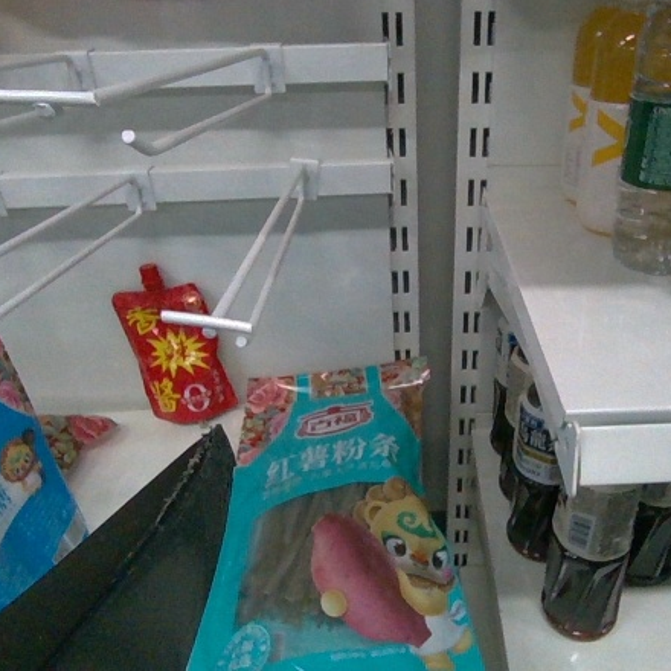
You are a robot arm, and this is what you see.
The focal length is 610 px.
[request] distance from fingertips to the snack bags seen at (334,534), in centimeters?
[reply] 40.7 centimeters.
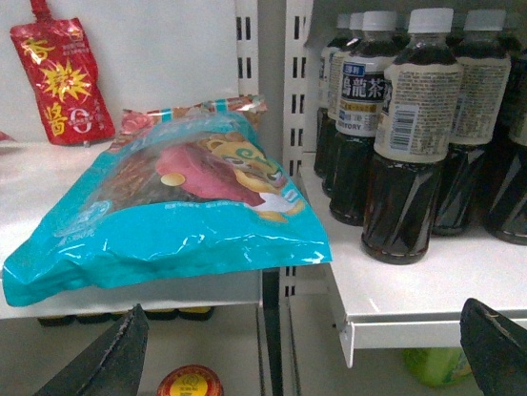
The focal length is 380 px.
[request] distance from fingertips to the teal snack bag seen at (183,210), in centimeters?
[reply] 18.0 centimeters.
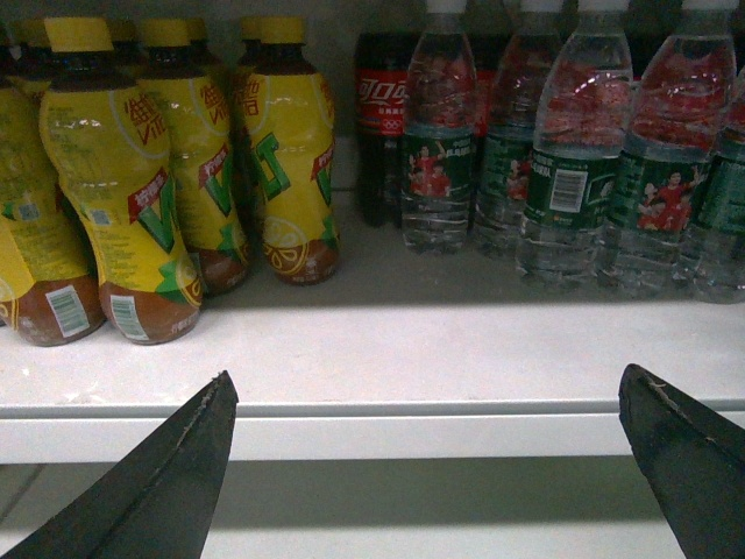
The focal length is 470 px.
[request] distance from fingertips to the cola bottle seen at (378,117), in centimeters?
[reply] 39.9 centimeters.
